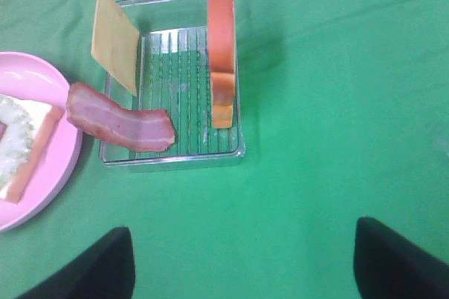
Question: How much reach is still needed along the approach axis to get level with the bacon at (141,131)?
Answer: 26 centimetres

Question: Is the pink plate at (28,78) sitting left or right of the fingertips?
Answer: left

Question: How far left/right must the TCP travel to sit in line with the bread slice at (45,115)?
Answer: left 20 centimetres

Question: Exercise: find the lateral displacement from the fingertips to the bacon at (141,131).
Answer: left 9 centimetres

